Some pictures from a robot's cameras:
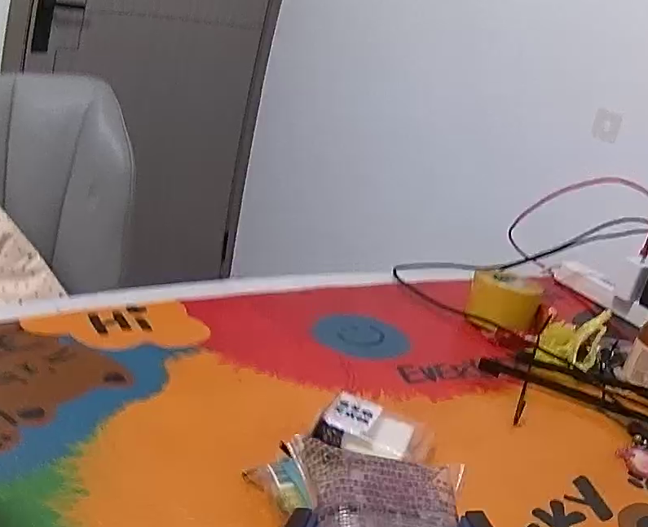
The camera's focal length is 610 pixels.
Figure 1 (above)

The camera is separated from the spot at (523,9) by 111.3 centimeters.
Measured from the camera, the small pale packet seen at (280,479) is 32.3 centimeters away.
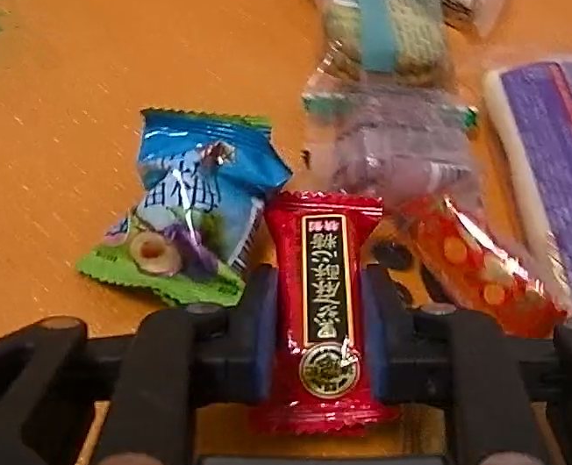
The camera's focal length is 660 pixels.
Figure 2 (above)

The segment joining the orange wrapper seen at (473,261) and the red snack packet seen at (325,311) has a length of 5.9 centimeters.
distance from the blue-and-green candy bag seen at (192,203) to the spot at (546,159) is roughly 12.0 centimeters
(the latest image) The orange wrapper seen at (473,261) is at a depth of 17.5 centimeters.
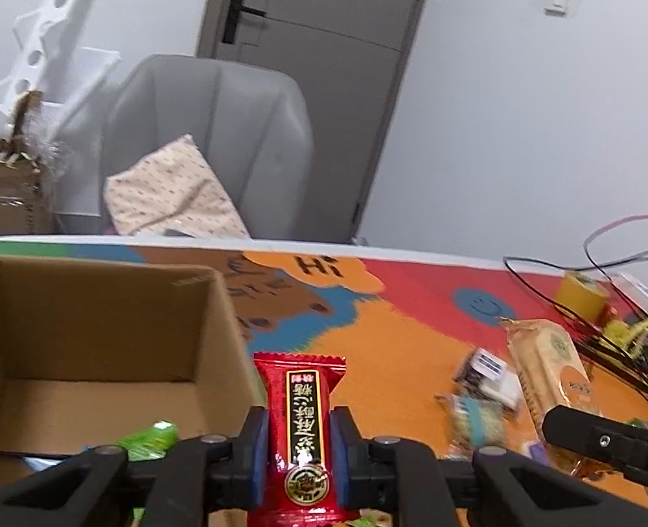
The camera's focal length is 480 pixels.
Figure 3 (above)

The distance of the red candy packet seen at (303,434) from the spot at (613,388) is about 53.2 centimeters.
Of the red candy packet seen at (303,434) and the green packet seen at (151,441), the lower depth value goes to the red candy packet.
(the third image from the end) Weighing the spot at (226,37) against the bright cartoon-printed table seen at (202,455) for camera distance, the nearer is the bright cartoon-printed table seen at (202,455).
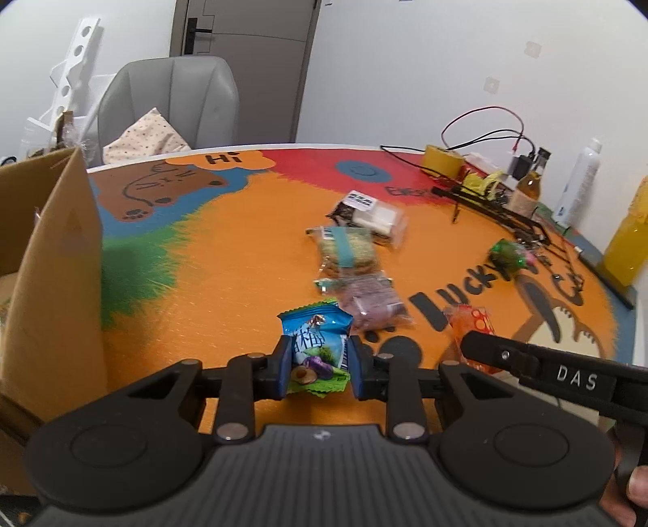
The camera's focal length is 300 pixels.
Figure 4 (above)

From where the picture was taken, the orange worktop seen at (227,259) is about 24.6 centimeters away.
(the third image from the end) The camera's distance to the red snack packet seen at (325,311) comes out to 13.6 centimeters.
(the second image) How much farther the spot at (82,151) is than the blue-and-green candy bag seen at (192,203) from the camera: 3.9 centimeters.
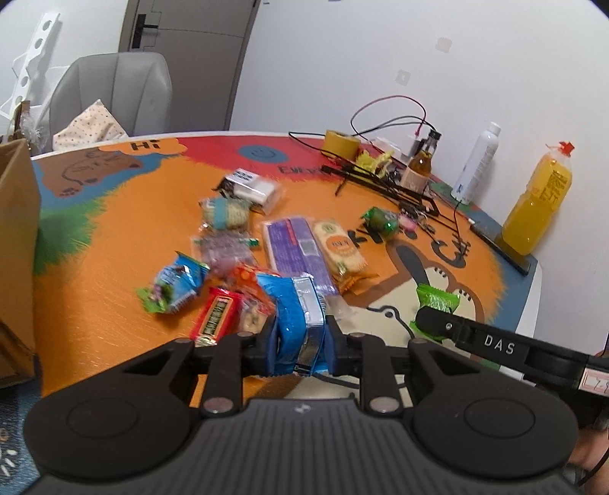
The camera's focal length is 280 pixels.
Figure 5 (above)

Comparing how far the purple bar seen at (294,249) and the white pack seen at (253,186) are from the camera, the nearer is the purple bar.
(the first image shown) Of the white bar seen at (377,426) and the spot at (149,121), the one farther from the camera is the spot at (149,121).
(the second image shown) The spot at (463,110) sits 22.2 centimeters from the camera.
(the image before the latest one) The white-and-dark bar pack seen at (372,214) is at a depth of 29.0 centimeters.
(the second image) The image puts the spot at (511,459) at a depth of 6.5 centimeters.
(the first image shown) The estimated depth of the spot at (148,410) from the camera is 39.8 centimeters.
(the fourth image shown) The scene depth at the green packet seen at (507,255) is 30.0 centimeters.
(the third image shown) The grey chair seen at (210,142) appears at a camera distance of 108.4 centimeters.
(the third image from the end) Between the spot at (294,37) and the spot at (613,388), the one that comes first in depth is the spot at (613,388).
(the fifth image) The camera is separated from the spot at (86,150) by 36.5 centimeters.
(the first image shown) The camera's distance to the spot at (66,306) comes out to 51.8 centimeters.
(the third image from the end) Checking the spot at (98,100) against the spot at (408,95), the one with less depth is the spot at (98,100).
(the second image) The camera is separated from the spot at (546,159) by 20.4 centimeters.
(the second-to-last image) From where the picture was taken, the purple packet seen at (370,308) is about 19.9 centimeters away.
